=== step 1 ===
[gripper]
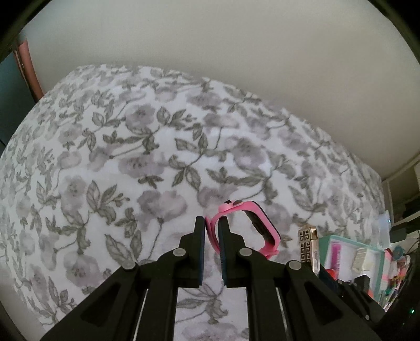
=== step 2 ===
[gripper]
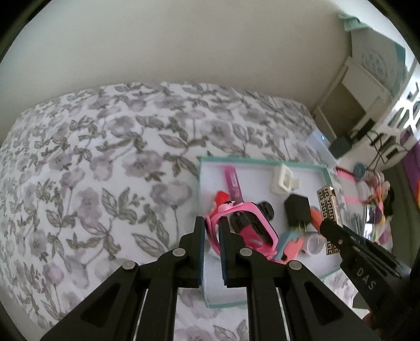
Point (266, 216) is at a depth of 23.6 cm.
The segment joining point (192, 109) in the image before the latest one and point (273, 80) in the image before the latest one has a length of 22.6 cm.
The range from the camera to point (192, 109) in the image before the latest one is 29.7 cm.
